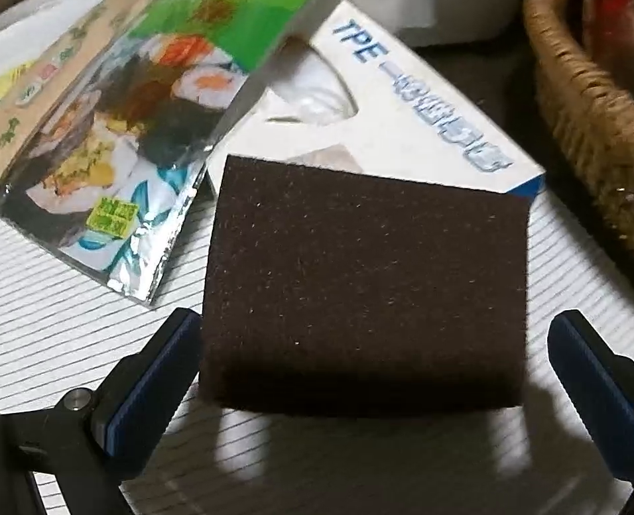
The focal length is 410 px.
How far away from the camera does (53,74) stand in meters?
0.22

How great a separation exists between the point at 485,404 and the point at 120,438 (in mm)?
102

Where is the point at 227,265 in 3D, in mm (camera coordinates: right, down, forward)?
(-25, 3, 114)

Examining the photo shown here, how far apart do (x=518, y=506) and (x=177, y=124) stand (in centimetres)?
21.1

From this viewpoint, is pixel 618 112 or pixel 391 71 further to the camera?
pixel 391 71

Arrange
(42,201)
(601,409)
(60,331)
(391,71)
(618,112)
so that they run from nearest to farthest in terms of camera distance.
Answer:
(601,409) → (618,112) → (60,331) → (42,201) → (391,71)

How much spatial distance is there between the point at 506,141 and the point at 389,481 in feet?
0.50

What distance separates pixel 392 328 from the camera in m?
0.11

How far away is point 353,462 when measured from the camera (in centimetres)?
12.7

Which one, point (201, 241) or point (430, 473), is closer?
point (430, 473)

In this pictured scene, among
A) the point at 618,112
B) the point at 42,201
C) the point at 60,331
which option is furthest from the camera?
the point at 42,201

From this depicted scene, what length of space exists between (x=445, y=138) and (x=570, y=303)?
0.09 m

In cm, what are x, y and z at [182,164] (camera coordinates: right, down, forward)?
(-5.9, -3.8, 16.8)

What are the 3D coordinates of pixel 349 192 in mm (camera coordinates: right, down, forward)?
(9, -19, 118)

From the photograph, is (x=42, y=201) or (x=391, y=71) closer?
(x=42, y=201)

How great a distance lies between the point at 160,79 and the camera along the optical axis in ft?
0.64

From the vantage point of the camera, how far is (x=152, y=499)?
119 millimetres

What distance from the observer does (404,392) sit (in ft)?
0.37

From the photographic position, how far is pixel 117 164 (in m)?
0.18

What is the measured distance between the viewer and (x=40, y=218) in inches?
6.84

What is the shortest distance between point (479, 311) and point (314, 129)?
111mm

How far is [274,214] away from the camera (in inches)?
4.60

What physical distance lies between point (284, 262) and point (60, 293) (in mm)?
119
